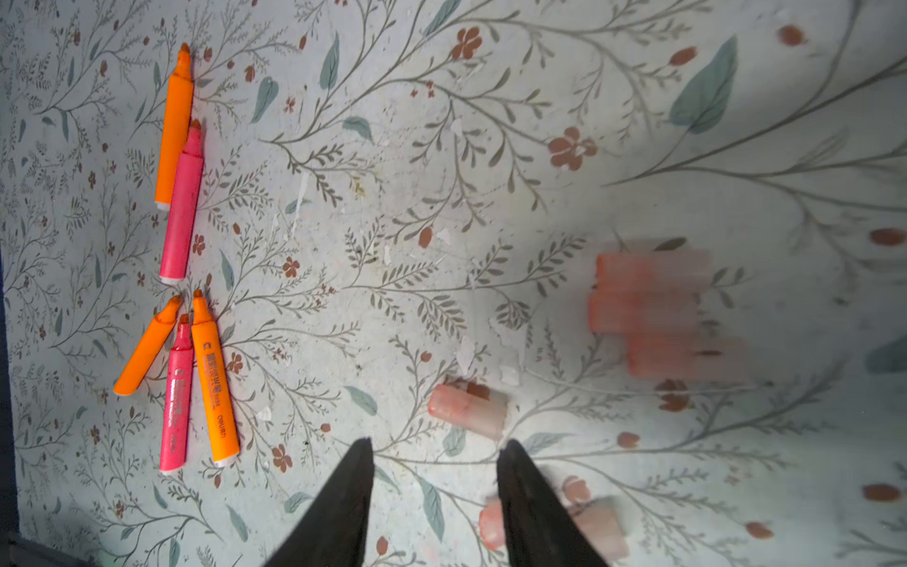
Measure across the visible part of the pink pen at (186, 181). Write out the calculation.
Physical size ≈ 12.2 cm
Edge pixels: (170, 283), (197, 120)
Apparent size = √((197 − 170)² + (283 − 120)²) = 165 px
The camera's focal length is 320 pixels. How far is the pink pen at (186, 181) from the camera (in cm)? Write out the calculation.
Distance = focal length × physical size / apparent size = 320 × 12.2 / 165 = 23.7 cm
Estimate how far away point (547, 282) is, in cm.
14.6
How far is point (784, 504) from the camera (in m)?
0.113
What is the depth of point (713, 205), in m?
0.121
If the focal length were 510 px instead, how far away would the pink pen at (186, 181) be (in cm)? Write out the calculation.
Distance = focal length × physical size / apparent size = 510 × 12.2 / 165 = 37.7 cm
